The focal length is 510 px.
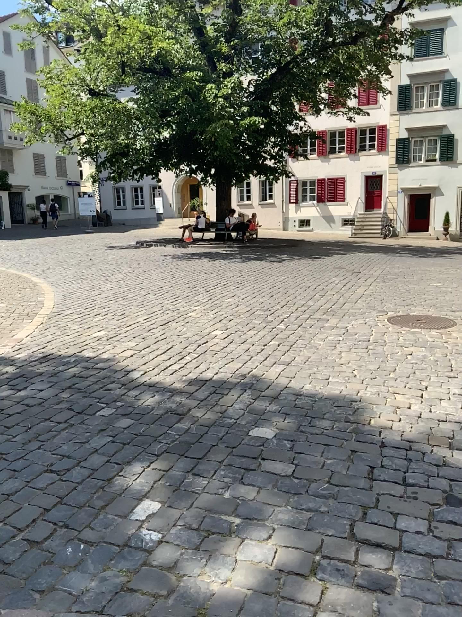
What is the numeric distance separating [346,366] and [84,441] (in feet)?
7.80

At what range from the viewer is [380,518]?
95.4 inches

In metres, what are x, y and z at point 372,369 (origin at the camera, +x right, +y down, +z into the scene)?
(1.24, 0.54, 4.50)

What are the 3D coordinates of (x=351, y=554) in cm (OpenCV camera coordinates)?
(51, 105, 219)

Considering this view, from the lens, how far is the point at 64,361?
4.90m

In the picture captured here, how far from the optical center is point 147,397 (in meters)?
4.00

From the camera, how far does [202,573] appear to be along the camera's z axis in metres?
2.08

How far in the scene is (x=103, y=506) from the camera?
2578 millimetres

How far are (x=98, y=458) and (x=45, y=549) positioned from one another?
804 mm

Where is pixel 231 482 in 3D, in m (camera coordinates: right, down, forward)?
(-0.01, 0.94, 2.77)

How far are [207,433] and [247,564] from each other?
127 cm

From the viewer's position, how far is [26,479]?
9.30ft

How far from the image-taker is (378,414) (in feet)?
11.8

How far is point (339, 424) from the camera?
346cm

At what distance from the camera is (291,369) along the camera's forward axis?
4.57 meters

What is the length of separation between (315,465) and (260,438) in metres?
0.46

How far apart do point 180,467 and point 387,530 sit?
1.17m
